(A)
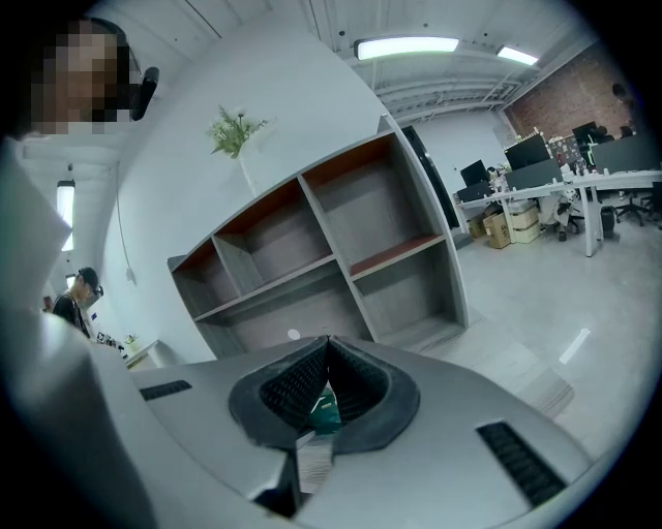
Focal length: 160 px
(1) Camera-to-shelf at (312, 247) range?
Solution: Approximately 19.6 inches.
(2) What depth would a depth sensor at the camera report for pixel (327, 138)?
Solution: Approximately 16.8 inches.
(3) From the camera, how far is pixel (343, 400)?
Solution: Approximately 3.4 inches.
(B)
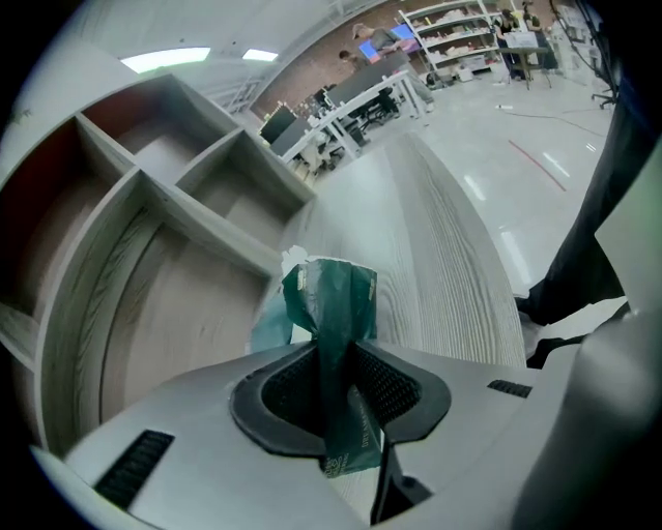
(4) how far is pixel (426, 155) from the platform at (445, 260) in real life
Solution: Approximately 9.3 inches.
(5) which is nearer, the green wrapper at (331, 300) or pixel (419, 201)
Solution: The green wrapper at (331, 300).
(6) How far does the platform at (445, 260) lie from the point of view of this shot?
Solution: Approximately 5.9 inches.
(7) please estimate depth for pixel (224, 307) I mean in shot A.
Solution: Approximately 16.8 inches.
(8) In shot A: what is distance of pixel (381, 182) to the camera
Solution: Approximately 17.1 inches.
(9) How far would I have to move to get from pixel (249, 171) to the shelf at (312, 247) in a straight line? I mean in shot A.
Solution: Approximately 11.4 inches.
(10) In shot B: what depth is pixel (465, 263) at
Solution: Approximately 5.3 inches.
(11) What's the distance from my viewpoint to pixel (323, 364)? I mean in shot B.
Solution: Approximately 3.9 inches.
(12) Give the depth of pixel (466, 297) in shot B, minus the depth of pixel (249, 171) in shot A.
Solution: -9.7 inches.
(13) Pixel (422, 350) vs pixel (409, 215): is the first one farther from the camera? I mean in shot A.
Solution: Nope.
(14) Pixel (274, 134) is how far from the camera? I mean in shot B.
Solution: Approximately 75.1 inches.
